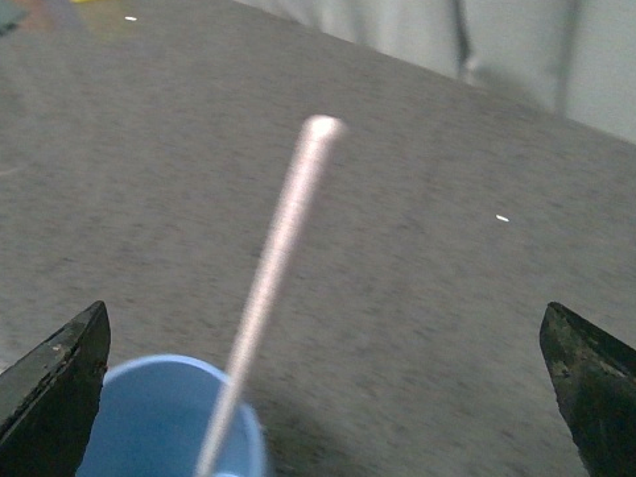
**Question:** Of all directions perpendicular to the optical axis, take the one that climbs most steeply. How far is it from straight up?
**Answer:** about 51°

